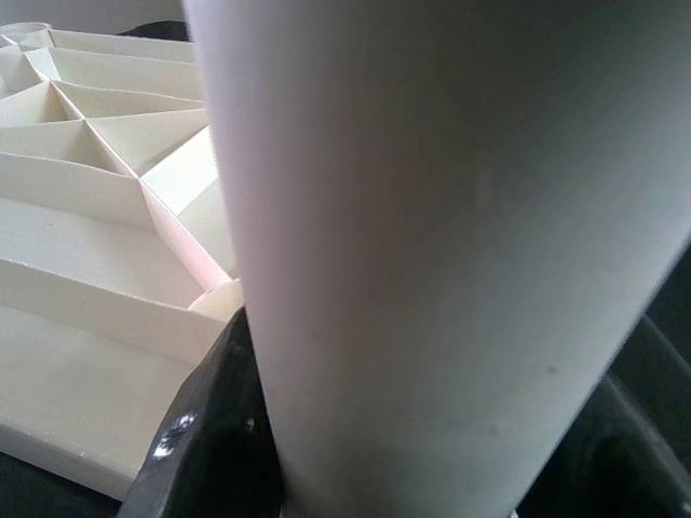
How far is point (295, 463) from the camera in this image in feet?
0.197

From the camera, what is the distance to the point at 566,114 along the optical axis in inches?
1.64

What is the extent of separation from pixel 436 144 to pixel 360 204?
0.034ft

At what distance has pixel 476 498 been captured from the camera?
0.057m

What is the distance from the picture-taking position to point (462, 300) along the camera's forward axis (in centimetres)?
5.2

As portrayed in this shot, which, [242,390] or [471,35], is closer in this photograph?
[471,35]

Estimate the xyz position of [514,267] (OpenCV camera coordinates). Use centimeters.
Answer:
(1.9, 0.1, 4.9)

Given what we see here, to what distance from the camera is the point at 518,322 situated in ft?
0.174

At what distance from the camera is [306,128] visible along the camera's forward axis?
0.151ft

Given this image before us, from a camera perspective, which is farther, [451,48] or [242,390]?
[242,390]

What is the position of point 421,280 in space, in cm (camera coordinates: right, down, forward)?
(0.9, 0.3, 5.1)

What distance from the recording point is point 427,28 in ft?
0.128

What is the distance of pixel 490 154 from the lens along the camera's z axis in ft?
0.143

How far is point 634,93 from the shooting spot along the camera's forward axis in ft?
0.133

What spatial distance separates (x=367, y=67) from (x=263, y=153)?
16mm

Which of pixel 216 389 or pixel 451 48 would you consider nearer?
pixel 451 48

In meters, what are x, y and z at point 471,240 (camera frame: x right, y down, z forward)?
(0.014, -0.002, 0.048)

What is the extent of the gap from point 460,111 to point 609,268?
27mm

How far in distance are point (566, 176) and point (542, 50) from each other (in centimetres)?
1.3

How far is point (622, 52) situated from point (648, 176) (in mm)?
14
